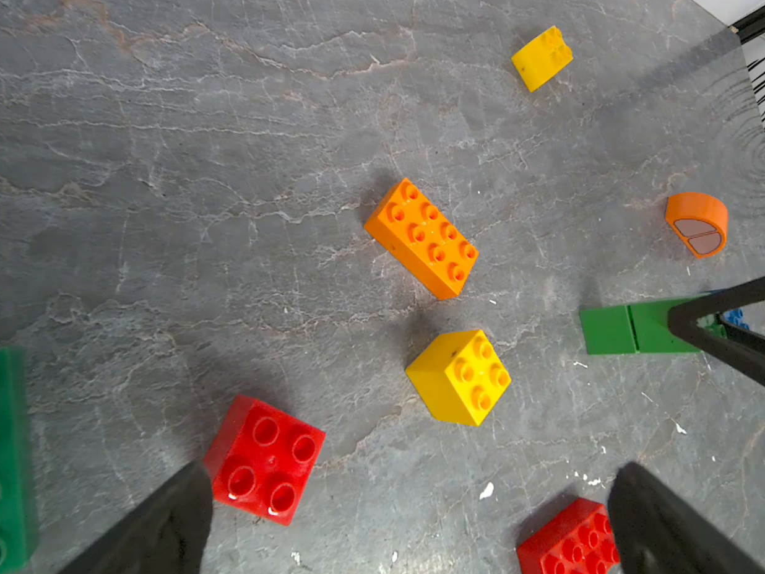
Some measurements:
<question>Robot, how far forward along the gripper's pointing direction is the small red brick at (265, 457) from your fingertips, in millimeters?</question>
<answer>37 mm.</answer>
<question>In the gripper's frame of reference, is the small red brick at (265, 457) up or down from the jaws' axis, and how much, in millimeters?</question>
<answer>Move 43 mm down.</answer>
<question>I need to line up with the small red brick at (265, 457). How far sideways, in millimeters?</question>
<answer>53 mm left or so.</answer>
